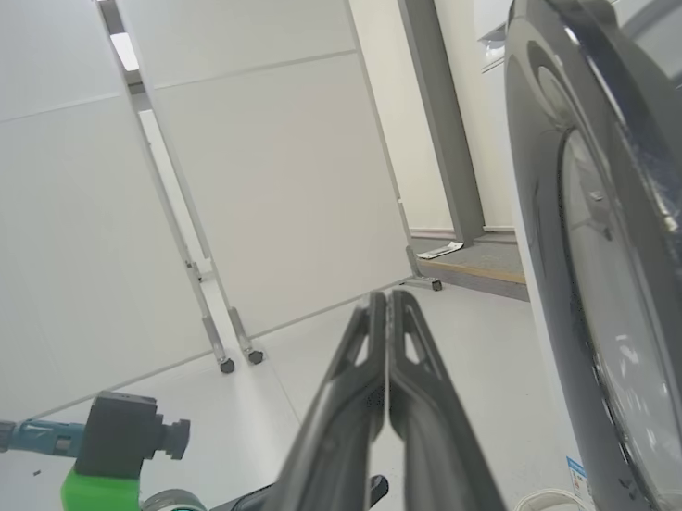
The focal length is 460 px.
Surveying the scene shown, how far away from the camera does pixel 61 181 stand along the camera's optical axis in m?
1.738

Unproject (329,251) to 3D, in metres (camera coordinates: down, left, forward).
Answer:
(-0.018, 0.061, 2.226)

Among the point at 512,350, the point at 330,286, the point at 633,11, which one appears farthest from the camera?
the point at 330,286

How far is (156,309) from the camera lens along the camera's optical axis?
6.176 ft

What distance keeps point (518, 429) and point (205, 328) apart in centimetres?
132.6

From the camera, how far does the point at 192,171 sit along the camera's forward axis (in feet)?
6.057

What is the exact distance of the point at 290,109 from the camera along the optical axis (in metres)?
2.030

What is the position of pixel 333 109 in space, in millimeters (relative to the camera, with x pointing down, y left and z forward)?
(-673, 43, 2098)

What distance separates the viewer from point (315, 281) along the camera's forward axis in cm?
220.2

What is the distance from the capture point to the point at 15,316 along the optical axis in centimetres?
175.2

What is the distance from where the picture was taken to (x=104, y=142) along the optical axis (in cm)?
175.2

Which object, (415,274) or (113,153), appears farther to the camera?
(415,274)

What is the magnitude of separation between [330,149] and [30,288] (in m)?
1.302

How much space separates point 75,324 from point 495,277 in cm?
164.2

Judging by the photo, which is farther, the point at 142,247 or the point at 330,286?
the point at 330,286

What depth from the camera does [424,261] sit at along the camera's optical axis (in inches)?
89.66

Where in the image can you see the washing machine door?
(632, 296)

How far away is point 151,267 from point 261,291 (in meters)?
0.457
